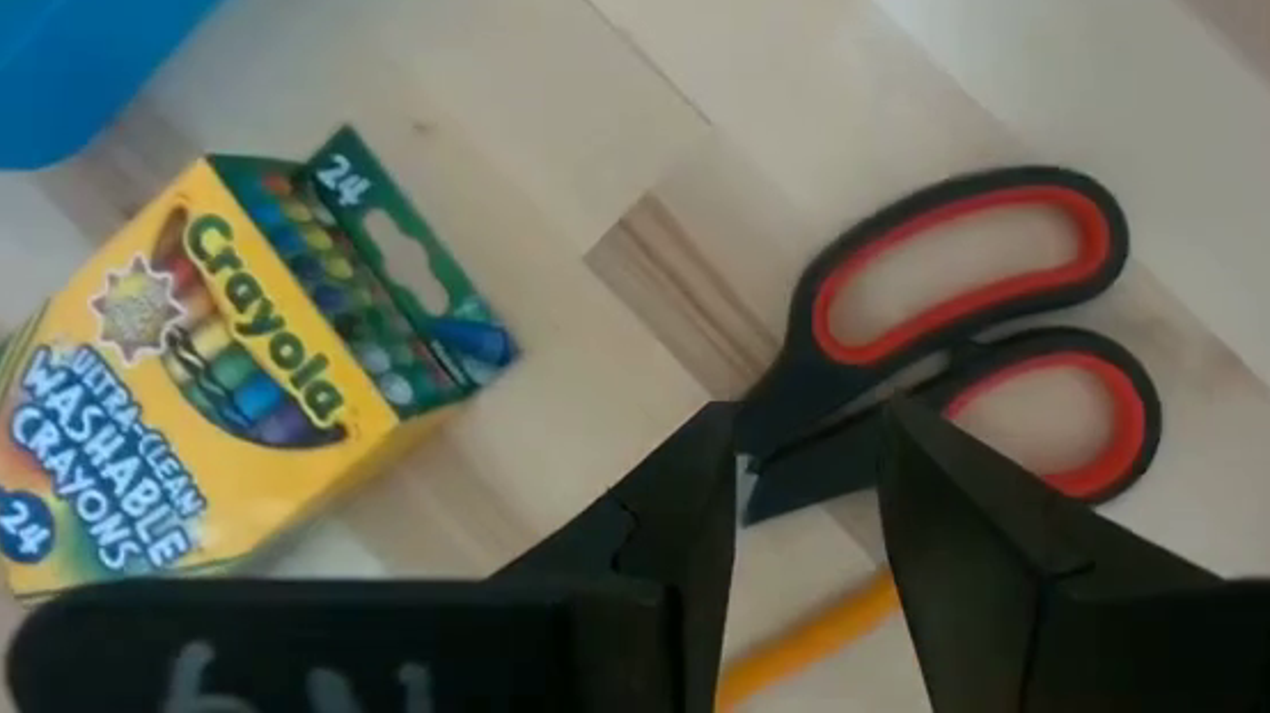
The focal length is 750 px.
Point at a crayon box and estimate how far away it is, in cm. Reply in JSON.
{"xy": [241, 358], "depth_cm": 15.7}
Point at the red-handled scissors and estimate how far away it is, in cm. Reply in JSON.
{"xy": [808, 441], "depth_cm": 16.7}
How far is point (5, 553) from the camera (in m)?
0.165
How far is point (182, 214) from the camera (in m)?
0.158
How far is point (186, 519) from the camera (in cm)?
16.0
